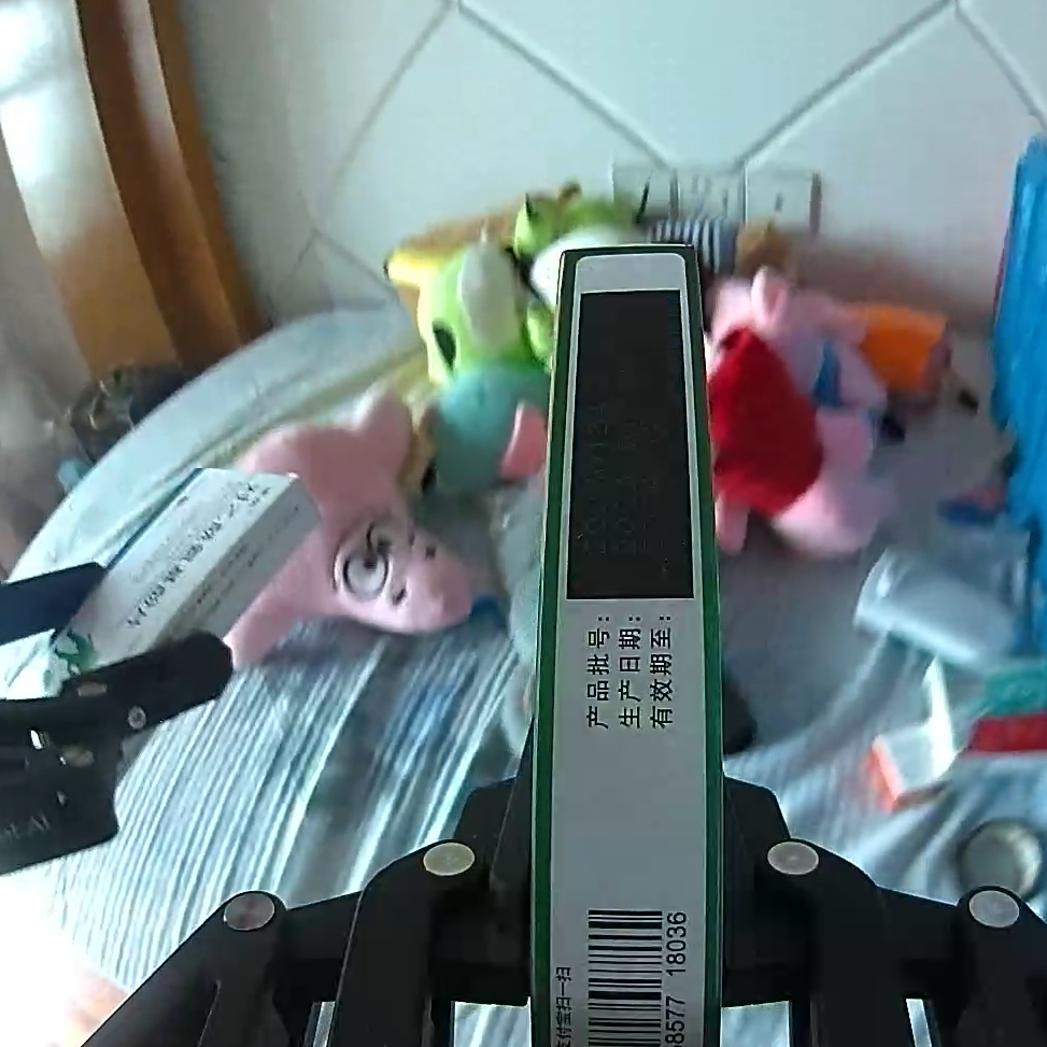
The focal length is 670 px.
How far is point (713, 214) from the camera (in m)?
0.754
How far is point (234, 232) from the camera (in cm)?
87.1
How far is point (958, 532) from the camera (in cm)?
46.2
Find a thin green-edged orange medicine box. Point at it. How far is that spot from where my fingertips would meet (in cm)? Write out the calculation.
Where the fingertips would meet: at (627, 741), depth ≈ 12.9 cm
Thin green-edged orange medicine box: at (624, 631), depth ≈ 6.9 cm
Ahead = object depth - fingertip depth = 6.9 - 12.9 = -6.0 cm
Right of the fingertips ≈ -0.1 cm
Down from the fingertips ≈ -2.9 cm
Straight-line distance = √(ahead² + right² + down²) = √((-6.0)² + (-0.1)² + (-2.9)²) = 6.7 cm
